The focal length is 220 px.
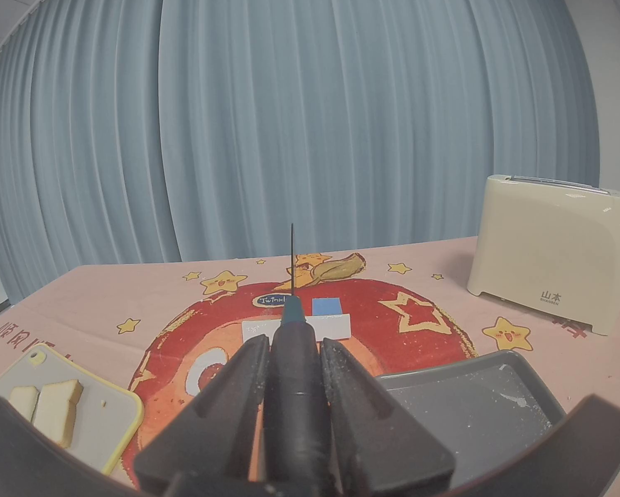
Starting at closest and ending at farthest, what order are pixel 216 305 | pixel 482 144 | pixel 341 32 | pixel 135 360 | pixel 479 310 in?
1. pixel 135 360
2. pixel 479 310
3. pixel 216 305
4. pixel 341 32
5. pixel 482 144

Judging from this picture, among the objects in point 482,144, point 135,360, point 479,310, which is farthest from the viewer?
point 482,144

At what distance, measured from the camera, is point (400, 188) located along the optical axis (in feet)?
2.99

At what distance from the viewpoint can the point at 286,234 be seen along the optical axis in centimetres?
97.0

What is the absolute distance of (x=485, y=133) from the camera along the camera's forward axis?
0.82m

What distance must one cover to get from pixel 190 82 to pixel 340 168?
77.1 cm

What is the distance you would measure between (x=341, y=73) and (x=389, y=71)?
0.696 ft

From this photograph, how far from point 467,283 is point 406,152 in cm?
78.2

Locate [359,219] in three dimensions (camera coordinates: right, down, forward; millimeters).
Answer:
(226, -128, 961)

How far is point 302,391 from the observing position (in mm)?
68

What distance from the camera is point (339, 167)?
0.87 metres

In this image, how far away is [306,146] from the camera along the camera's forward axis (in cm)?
82.2

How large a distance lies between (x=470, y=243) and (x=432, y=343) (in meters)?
0.34

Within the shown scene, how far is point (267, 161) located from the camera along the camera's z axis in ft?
2.76

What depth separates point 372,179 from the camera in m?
0.91

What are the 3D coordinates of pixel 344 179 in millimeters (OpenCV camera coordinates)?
(151, -292, 886)

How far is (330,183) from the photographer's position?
89.1cm

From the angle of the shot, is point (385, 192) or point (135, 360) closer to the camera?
point (135, 360)

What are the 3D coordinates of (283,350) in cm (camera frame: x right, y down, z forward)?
(-1.1, 4.1, 8.3)

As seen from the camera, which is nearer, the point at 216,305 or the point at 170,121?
the point at 216,305

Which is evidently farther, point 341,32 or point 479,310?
point 341,32

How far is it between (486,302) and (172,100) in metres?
1.18

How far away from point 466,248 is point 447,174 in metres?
0.70
